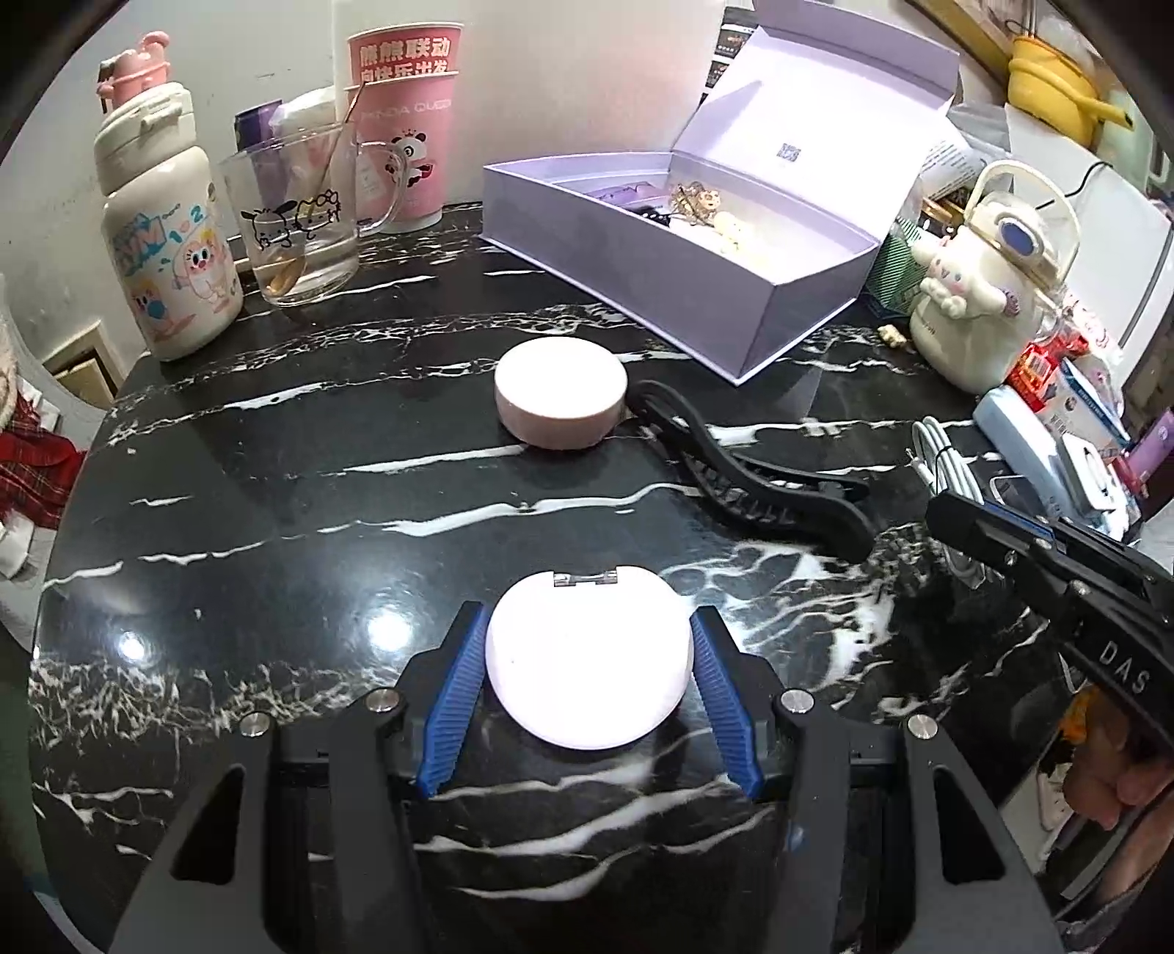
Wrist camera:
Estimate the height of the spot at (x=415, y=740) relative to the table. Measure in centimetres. 4.6 cm
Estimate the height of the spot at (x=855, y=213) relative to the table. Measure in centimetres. 7.3 cm
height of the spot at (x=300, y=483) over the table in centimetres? 0.0 cm
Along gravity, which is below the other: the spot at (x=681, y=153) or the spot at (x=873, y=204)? the spot at (x=681, y=153)
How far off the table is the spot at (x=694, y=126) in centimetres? 9.3 cm
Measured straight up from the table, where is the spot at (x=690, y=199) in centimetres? 2.6 cm
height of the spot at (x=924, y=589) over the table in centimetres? 0.0 cm
